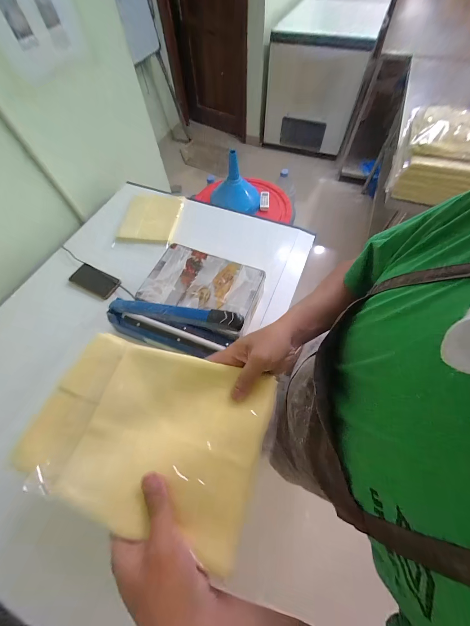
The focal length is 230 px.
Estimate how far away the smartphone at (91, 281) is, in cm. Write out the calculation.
Opposite edges: (75, 271), (114, 291)
True size parallel to the image plane ≈ 13.6 cm
Apparent size = √((114 − 75)² + (291 − 271)²) = 44 px
Distance = focal length × true size / apparent size = 230 × 13.6 / 44 = 71.1 cm
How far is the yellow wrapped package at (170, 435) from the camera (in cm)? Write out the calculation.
Opposite edges: (18, 440), (248, 499)
True size parallel to the image plane ≈ 30.5 cm
Apparent size = √((248 − 18)² + (499 − 440)²) = 237 px
Distance = focal length × true size / apparent size = 230 × 30.5 / 237 = 29.6 cm
